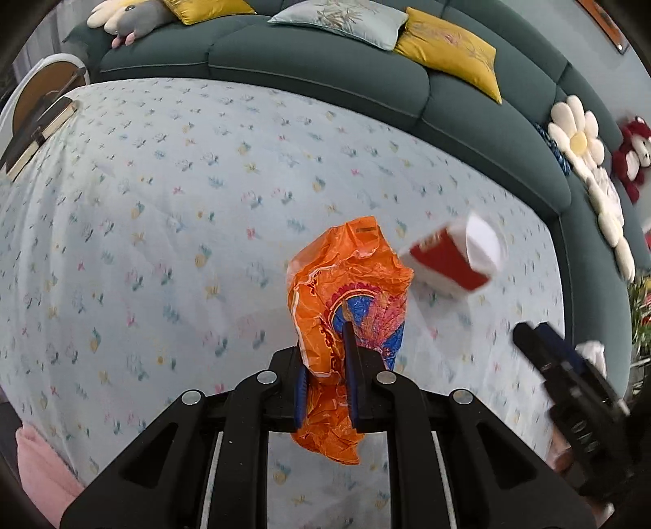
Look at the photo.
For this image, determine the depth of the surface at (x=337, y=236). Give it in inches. 5.1 inches
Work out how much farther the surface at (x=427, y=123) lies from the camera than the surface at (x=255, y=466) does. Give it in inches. 22.1 inches
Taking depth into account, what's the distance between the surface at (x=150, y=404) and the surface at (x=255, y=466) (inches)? 6.8 inches
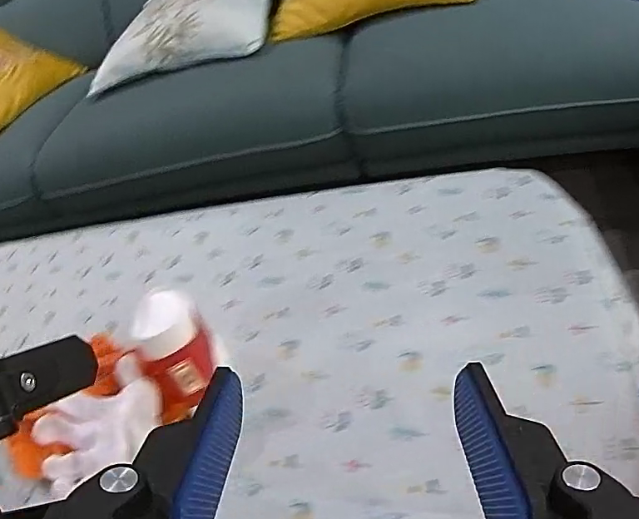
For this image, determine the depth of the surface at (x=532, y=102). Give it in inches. 31.0 inches
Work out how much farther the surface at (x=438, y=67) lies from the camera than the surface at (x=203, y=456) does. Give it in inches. 28.3 inches
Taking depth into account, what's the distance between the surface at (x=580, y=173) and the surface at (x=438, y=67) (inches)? 19.8 inches
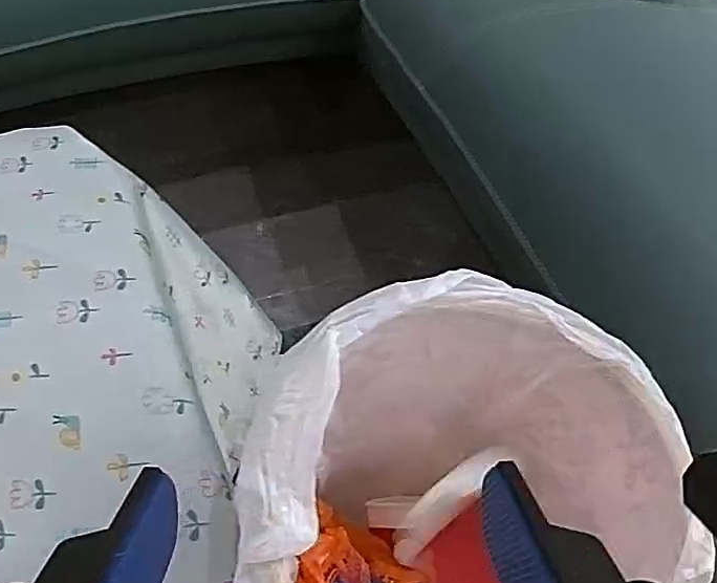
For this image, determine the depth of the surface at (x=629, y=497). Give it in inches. 14.4 inches
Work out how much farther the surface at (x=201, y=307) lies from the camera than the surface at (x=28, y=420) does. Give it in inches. 7.8 inches
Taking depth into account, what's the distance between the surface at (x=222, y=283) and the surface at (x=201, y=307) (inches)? 1.6 inches
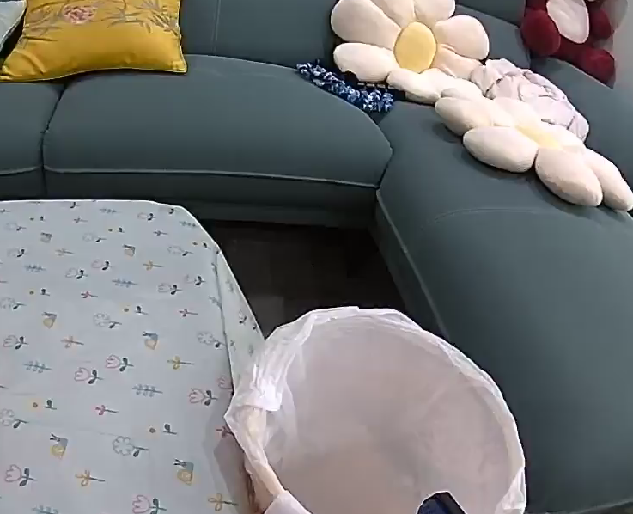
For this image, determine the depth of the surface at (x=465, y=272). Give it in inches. 32.2 inches
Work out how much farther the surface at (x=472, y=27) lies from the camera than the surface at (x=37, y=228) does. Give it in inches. 38.5 inches
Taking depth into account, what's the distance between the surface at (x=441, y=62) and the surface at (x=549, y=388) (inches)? 45.6 inches
